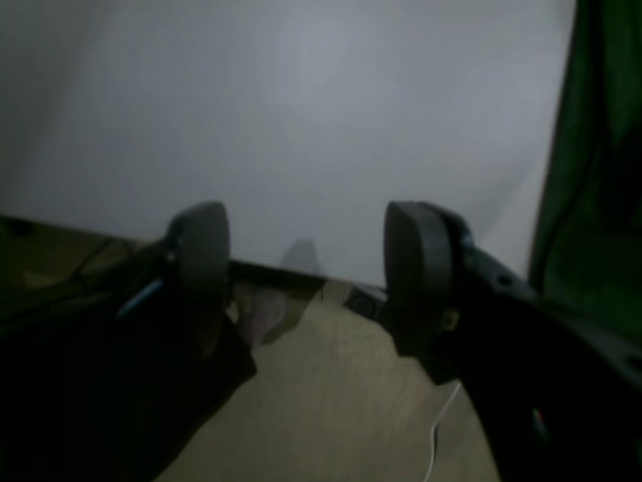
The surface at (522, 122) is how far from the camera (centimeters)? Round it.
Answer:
I'd estimate 19 cm.
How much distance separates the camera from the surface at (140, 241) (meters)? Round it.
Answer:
It's 0.23 m away.
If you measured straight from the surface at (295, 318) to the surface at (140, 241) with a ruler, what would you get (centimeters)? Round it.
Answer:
Roughly 87 cm.
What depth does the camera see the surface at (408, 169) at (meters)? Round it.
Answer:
0.20 m, roughly.
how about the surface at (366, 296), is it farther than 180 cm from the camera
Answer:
no
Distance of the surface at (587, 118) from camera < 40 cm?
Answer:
yes
